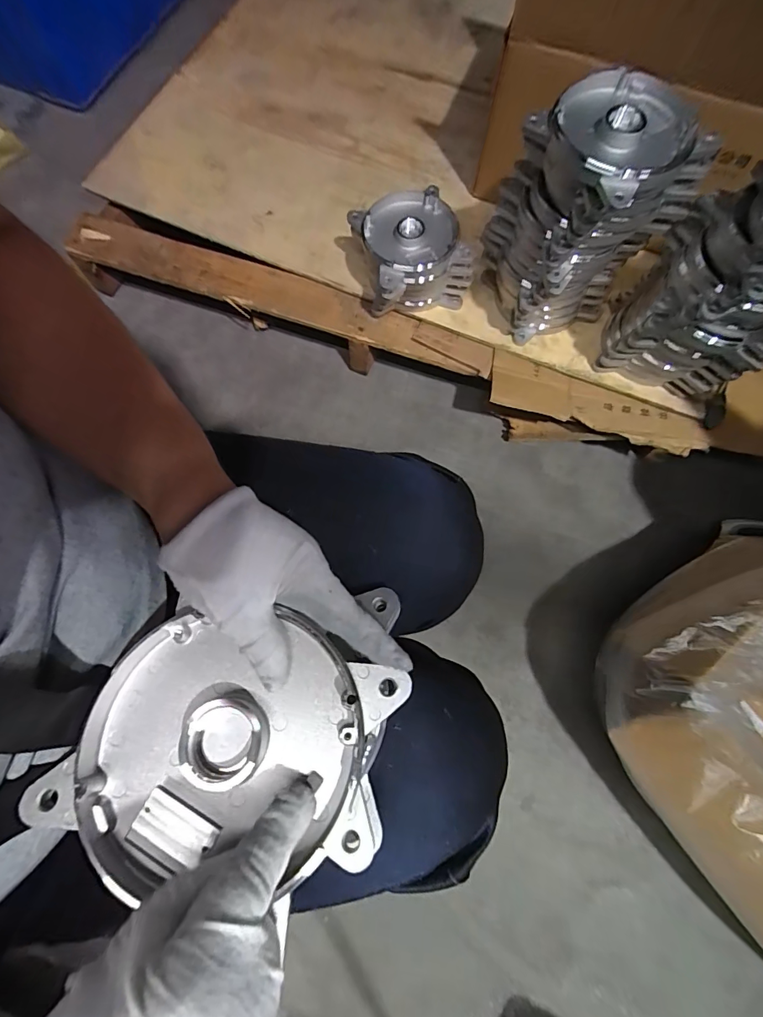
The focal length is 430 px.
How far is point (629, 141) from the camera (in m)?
0.408
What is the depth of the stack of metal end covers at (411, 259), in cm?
64.0
